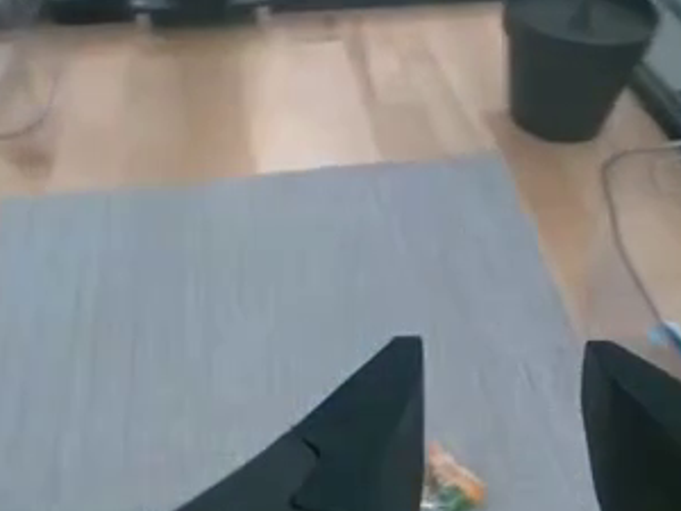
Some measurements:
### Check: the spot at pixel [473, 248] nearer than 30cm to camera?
No

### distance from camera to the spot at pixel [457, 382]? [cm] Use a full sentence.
The spot at pixel [457, 382] is at a depth of 41.7cm.

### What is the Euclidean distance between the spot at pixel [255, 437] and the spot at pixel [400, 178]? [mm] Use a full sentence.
The straight-line distance between the spot at pixel [255, 437] and the spot at pixel [400, 178] is 232mm.

